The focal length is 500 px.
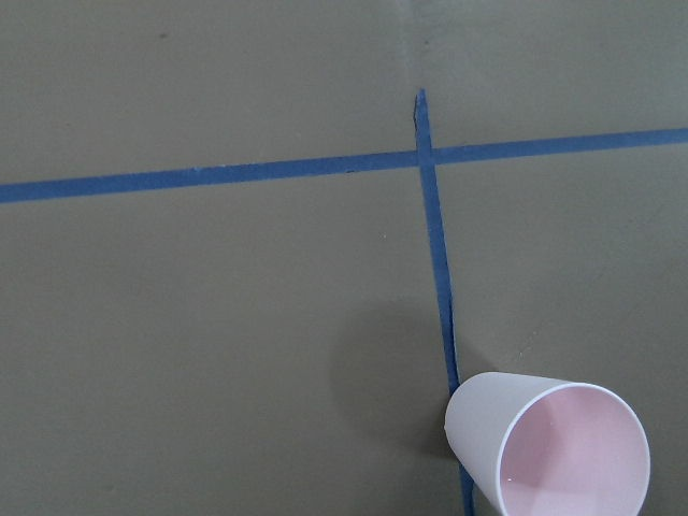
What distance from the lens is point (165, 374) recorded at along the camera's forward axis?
0.267 m

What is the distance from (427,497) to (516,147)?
218mm

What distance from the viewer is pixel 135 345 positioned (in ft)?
0.869

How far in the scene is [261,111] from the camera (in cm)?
28.3

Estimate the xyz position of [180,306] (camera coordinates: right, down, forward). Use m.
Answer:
(-0.089, 0.025, 0.270)

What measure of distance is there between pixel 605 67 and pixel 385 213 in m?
0.182

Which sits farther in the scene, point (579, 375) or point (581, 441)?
point (579, 375)

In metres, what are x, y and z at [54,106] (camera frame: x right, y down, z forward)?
(-0.153, -0.081, 0.262)

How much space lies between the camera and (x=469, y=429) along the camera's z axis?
25.0cm

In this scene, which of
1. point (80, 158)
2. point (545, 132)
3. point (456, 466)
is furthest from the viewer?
point (545, 132)

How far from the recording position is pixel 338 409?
284mm

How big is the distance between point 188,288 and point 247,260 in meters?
0.035

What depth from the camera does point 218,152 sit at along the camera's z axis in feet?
0.911

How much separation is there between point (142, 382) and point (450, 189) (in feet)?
0.676

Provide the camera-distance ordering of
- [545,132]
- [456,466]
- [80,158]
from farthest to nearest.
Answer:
[545,132], [456,466], [80,158]

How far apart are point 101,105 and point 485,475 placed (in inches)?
10.50

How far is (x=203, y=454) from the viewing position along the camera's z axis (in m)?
0.269

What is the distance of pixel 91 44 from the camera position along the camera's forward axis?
0.267 m

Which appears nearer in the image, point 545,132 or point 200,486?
point 200,486

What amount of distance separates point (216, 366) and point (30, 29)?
0.667 ft

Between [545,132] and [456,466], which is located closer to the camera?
[456,466]

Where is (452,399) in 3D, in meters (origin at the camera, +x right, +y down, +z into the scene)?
(0.062, 0.080, 0.289)

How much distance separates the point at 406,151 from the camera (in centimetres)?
29.9
